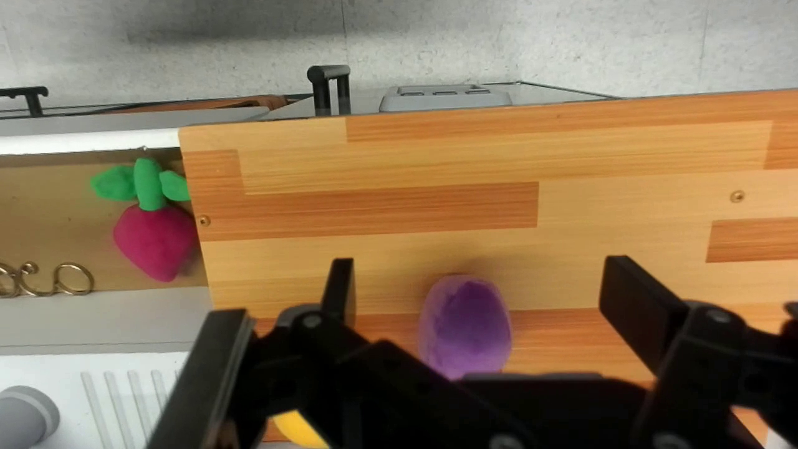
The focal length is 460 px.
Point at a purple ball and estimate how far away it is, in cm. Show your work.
Location: (472, 331)
Endpoints: (418, 327), (511, 327)
Apparent size = 511 − 418 = 93 px
Real size ≈ 5.9 cm
Distance = focal length × real size / apparent size = 460 × 5.9 / 93 = 29.2 cm
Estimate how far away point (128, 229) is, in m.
0.372
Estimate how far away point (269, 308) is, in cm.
32.5
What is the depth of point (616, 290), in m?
0.153
